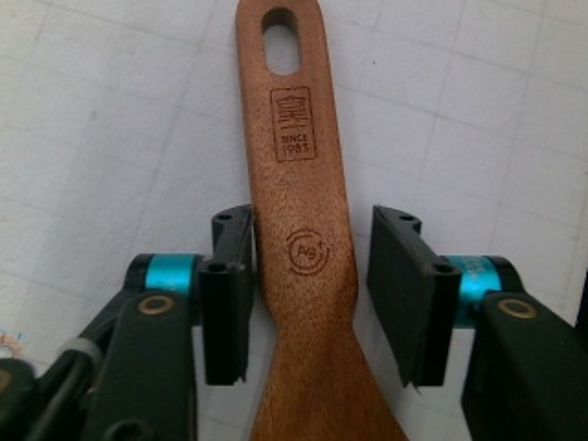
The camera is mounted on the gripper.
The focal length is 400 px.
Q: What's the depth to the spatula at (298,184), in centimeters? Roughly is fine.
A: 9 centimeters
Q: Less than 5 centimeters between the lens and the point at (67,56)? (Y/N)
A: N
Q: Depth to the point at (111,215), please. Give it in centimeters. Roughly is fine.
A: 11 centimeters
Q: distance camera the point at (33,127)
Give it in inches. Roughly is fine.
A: 4 inches
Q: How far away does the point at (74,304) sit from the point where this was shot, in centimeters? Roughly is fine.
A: 10 centimeters
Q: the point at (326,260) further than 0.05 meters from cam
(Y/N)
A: Y
